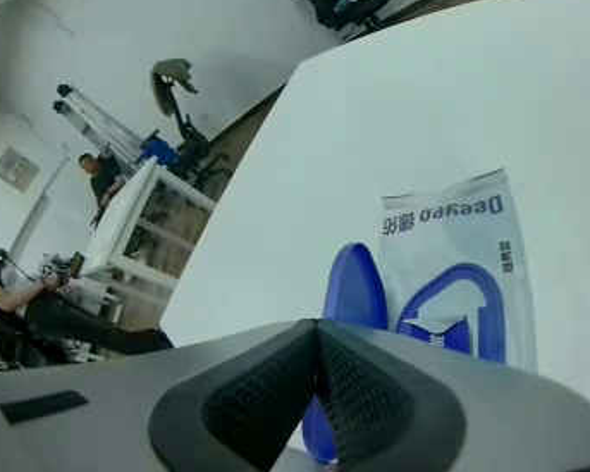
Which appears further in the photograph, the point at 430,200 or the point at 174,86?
the point at 174,86

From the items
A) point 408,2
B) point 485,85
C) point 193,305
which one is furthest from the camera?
point 408,2

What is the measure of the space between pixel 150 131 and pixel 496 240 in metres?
3.382

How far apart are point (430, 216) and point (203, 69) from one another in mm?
2658

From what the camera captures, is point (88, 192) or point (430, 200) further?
point (88, 192)

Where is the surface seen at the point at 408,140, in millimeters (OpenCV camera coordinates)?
(118, -97, 241)

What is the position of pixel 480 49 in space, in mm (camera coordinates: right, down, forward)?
(225, -220, 215)

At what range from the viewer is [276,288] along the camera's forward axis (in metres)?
0.274

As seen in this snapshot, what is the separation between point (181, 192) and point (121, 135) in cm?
215.3

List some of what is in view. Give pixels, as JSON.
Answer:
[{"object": "pack", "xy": [463, 257]}]

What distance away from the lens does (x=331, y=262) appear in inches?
9.55

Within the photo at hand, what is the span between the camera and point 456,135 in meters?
0.205

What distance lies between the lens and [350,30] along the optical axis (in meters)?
1.723

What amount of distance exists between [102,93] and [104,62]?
39.3cm

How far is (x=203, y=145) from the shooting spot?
2145 mm

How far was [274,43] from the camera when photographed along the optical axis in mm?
1900

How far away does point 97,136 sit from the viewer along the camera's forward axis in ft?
8.086

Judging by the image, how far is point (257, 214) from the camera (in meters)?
0.352
